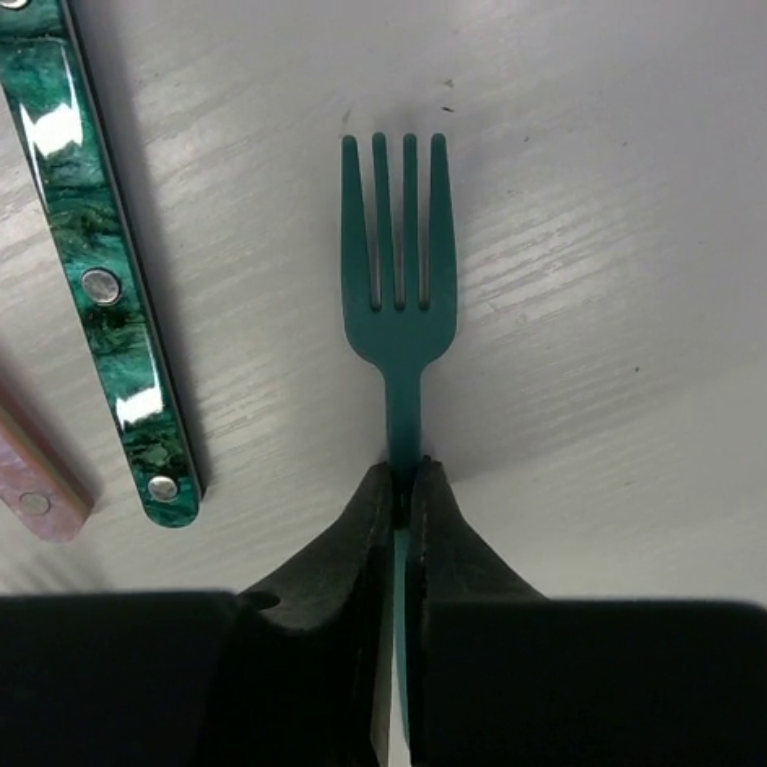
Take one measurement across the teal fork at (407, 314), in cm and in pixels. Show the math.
Physical size: about 2.2 cm
Edges: (345, 314), (455, 314)
Size in pixels = 455 - 345 = 110 px
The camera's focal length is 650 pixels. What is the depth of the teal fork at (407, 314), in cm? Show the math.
Depth = focal length * physical size / size in pixels = 650 * 2.2 / 110 = 13.0 cm
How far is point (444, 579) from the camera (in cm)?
8.1
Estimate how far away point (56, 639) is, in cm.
3.3
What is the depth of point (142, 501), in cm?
14.1
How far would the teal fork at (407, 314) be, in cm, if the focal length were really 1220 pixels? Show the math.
Depth = focal length * physical size / size in pixels = 1220 * 2.2 / 110 = 24.4 cm
